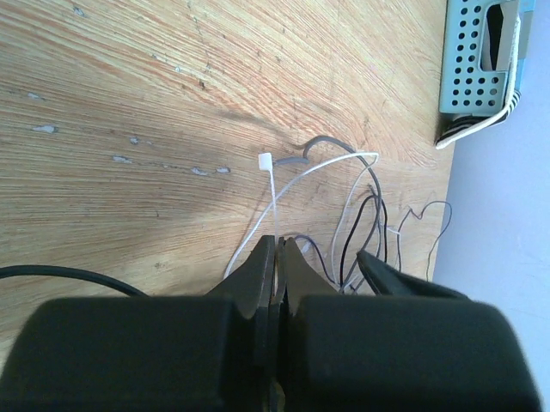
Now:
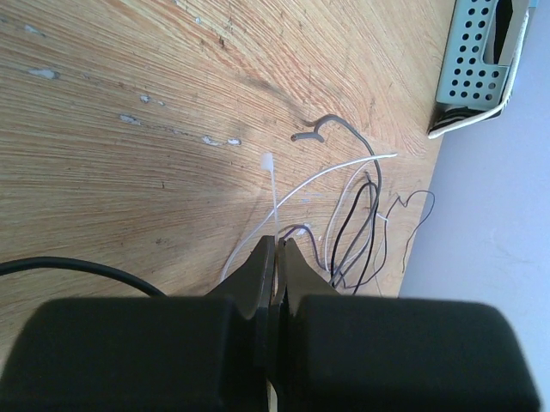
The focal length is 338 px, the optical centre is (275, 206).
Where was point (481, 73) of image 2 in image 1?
[481, 80]
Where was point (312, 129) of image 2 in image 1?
[302, 151]
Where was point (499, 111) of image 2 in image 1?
[504, 115]
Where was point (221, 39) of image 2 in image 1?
[201, 82]
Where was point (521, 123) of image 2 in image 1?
[534, 124]
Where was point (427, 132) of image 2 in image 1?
[434, 143]
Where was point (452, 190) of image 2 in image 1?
[471, 198]
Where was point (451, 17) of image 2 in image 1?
[444, 31]
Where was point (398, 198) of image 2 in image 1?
[410, 211]
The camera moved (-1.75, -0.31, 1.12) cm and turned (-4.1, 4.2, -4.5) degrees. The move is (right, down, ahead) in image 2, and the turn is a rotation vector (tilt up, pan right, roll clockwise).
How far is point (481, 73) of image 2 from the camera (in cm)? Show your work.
In image 1: (481, 80)
Lens distortion: small
Without the rotation = (481, 80) rotated by (4.1, -4.2, 4.5) degrees = (463, 73)
Parallax in x = 463 - 481 = -18 px
Pixels from centre = 463 - 275 = 188 px
Depth = (focal length · move right - pixels from centre · move ahead) / parallax = (338 · (-1.75) - 188 · 1.12) / (-18) = (-591.5 - 210.56) / (-18) = -802.06 / (-18) = 44.6 cm
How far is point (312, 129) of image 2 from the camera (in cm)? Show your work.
In image 1: (302, 151)
Lens distortion: small
Without the rotation = (302, 151) rotated by (4.1, -4.2, 4.5) degrees = (283, 127)
Parallax in x = 283 - 312 = -29 px
Pixels from centre = 283 - 275 = 8 px
Depth = (focal length · move right - pixels from centre · move ahead) / parallax = (338 · (-1.75) - 8 · 1.12) / (-29) = (-591.5 - 8.96) / (-29) = -600.46 / (-29) = 20.7 cm
